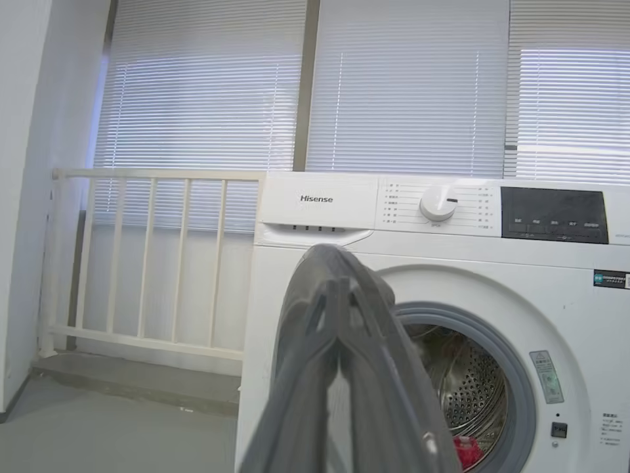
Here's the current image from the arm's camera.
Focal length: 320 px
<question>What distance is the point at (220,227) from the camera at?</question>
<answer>1188mm, roughly.</answer>
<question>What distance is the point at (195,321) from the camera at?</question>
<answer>1223mm, roughly.</answer>
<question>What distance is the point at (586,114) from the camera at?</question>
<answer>1002mm, roughly.</answer>
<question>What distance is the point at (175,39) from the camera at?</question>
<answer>1407mm, roughly.</answer>
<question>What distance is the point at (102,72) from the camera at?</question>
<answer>1478mm, roughly.</answer>
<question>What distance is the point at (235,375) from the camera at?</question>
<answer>1278mm, roughly.</answer>
